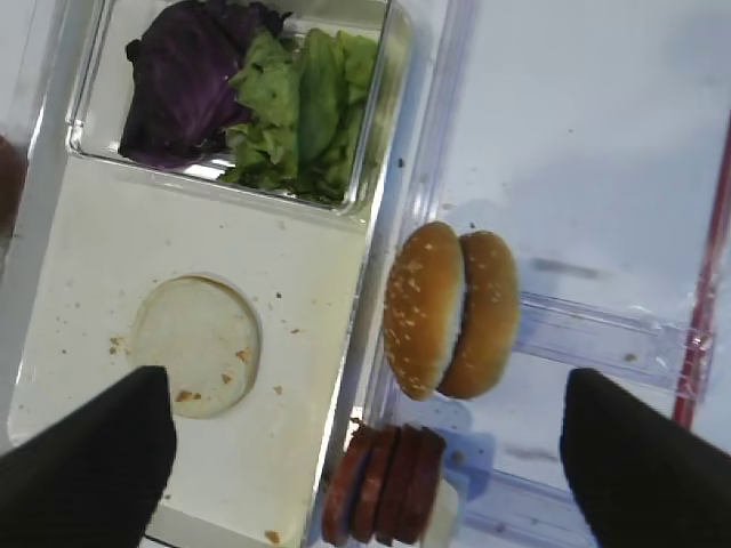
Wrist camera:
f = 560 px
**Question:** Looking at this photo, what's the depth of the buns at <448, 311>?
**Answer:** 0.255 metres

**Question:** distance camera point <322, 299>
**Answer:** 0.366 metres

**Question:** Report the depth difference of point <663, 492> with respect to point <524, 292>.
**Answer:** -0.259 metres

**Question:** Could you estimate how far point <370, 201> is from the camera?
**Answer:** 0.360 metres

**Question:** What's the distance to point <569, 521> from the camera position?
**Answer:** 0.327 metres

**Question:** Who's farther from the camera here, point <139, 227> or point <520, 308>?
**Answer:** Point <139, 227>

